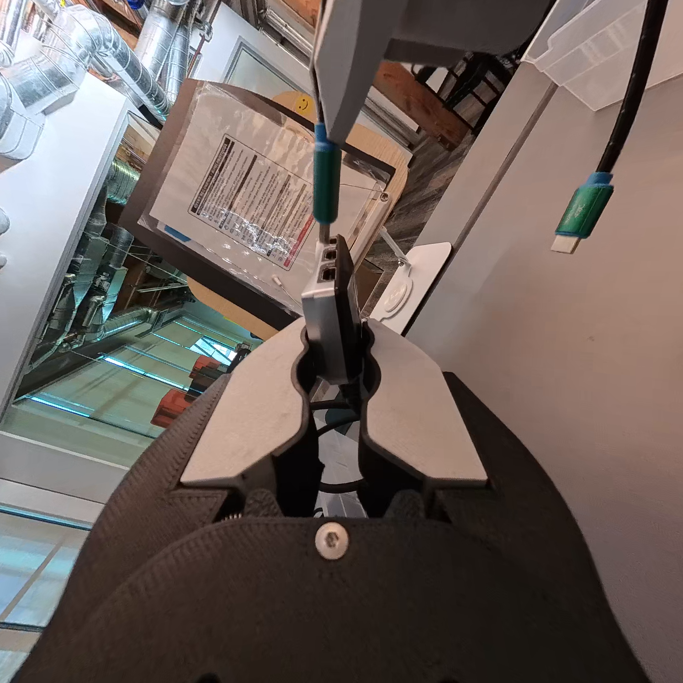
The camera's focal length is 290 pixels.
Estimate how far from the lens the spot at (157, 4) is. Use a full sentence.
Relative to the camera, the spot at (157, 4) sits at a depth of 2.42 m.
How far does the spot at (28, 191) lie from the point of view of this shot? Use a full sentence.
The spot at (28, 191) has a depth from the camera of 2.11 m.
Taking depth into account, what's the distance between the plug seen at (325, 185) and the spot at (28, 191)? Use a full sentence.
Measured in 3D, the distance from the plug seen at (325, 185) to the spot at (28, 191) is 3.22 m.
